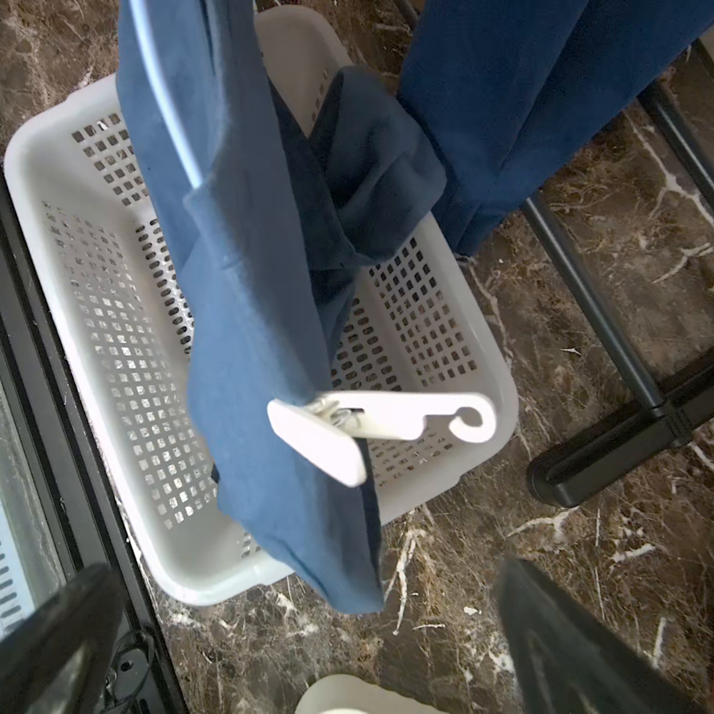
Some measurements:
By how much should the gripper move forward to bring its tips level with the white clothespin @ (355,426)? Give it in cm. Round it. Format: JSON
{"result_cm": 4}

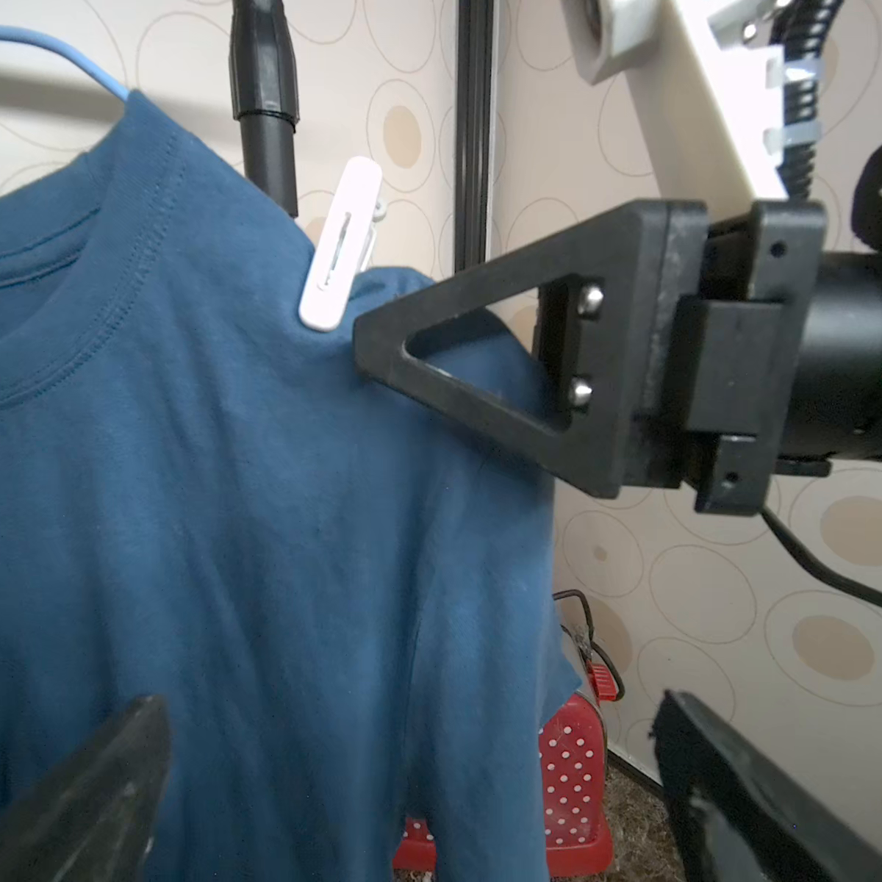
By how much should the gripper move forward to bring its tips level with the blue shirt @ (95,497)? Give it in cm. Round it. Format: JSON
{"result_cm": 9}

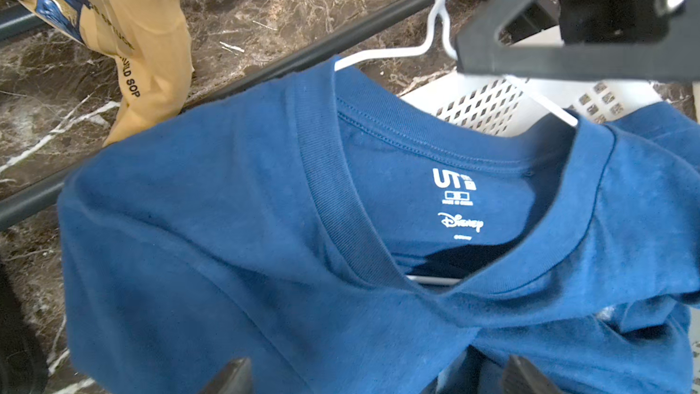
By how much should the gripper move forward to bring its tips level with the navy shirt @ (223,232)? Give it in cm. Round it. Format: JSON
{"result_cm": 6}

